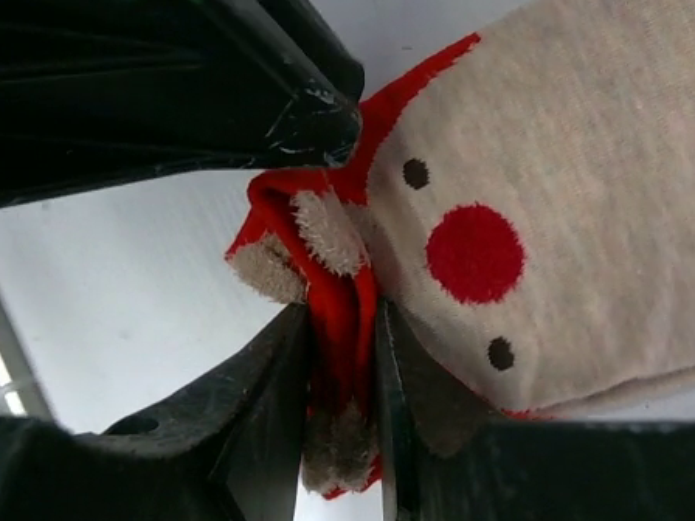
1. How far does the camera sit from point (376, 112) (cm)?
14.0
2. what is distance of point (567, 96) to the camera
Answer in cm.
12.4
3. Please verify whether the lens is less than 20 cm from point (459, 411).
Yep
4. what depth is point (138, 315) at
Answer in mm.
199
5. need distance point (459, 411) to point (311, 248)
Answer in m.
0.057
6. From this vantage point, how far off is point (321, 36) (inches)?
4.2
